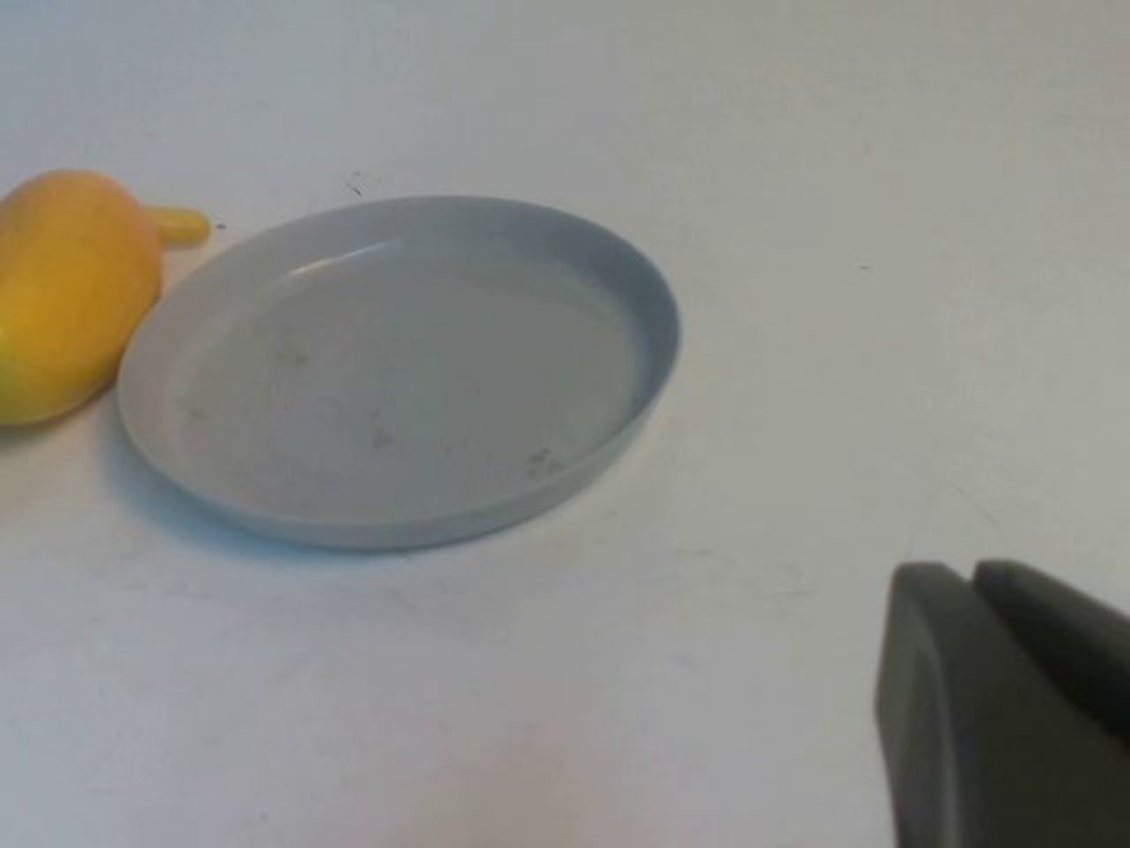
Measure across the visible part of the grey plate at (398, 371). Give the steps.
Physical span ≈ 18.0 cm
Opposite edges: (119, 373), (670, 373)
Apparent span = 670 - 119 = 551 px
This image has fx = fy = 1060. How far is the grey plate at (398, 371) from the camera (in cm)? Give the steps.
Depth = focal length * physical span / apparent span = 1060 * 18.0 / 551 = 34.6 cm
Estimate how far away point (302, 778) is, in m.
0.253
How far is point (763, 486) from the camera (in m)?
0.323
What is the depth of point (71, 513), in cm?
32.2
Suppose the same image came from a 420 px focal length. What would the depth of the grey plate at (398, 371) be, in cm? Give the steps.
Depth = focal length * physical span / apparent span = 420 * 18.0 / 551 = 13.7 cm
